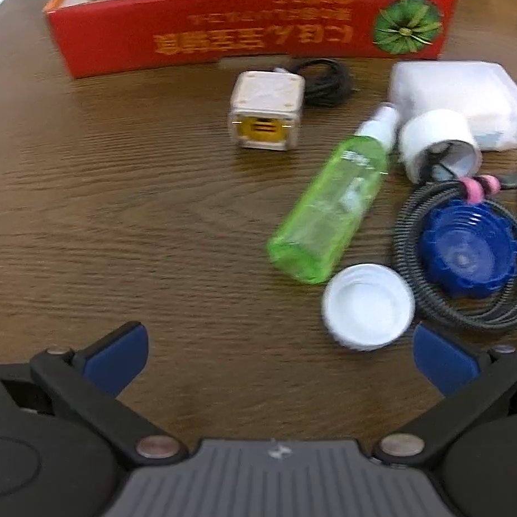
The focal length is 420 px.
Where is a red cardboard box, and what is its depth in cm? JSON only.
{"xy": [251, 28], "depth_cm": 29.6}
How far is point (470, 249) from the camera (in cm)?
20.2
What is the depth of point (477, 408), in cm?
6.8
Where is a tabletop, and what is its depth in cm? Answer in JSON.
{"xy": [61, 213], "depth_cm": 23.5}
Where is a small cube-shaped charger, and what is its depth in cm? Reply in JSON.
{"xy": [266, 109], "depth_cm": 23.7}
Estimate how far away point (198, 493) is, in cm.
4.8
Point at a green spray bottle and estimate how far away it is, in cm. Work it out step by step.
Location: (335, 207)
Opposite edges: (317, 174), (367, 210)
Size in pixels = √((367 − 317)² + (210 − 174)²) = 62 px
Physical size ≈ 3.2 cm
Distance from the camera = focal length × physical size ÷ size in pixels = 420 × 3.2 ÷ 62 = 21.7 cm
